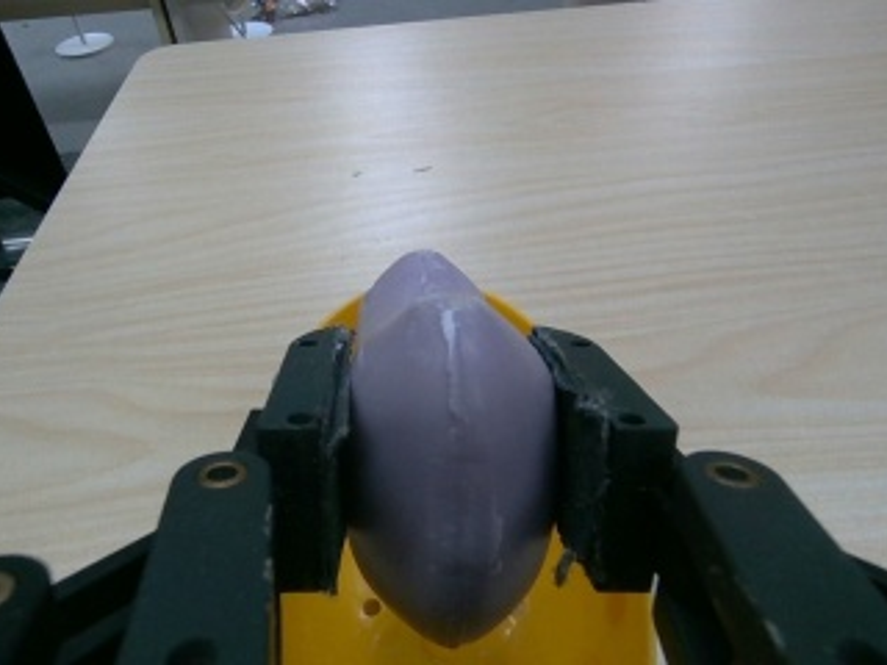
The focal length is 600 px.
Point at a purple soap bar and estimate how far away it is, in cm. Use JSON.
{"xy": [450, 375], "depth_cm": 7.7}
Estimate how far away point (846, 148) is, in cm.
29.0
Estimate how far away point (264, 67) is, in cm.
39.9
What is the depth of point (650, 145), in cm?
30.3
